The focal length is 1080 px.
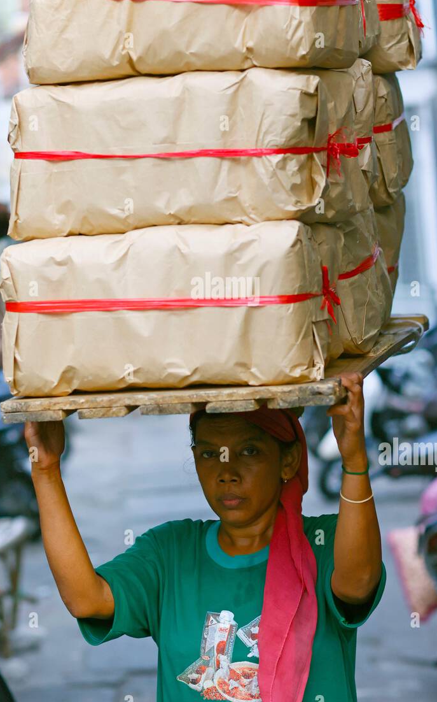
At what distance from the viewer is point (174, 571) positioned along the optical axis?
2.45 meters

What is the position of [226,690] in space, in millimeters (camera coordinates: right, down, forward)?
(18, 716, 2307)

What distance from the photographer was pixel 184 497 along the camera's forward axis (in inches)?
364

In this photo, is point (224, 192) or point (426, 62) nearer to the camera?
point (224, 192)

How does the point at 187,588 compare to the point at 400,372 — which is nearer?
the point at 187,588

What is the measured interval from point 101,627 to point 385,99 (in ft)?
4.97

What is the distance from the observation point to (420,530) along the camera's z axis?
4.71m

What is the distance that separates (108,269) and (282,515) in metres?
0.69

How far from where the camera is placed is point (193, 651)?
234 cm

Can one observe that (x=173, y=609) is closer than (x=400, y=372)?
Yes

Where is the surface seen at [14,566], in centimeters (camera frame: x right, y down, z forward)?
(-110, 116, 590)

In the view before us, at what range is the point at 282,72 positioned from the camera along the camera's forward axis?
214cm

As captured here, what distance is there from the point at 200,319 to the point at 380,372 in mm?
6038

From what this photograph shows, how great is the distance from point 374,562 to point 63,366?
0.76 meters

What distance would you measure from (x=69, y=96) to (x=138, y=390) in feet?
2.05

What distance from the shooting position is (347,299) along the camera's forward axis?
8.04ft

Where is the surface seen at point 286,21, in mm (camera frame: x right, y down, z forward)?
(132, -640, 2087)

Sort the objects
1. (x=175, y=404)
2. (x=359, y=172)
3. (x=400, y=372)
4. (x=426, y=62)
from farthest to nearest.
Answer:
(x=426, y=62)
(x=400, y=372)
(x=359, y=172)
(x=175, y=404)

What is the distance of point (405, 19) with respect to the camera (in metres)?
2.88

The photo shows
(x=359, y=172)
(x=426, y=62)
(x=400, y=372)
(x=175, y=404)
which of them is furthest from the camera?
(x=426, y=62)

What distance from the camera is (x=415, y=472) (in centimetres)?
710

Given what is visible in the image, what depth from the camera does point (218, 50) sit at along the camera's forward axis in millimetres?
2159

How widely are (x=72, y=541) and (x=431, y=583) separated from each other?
2972mm
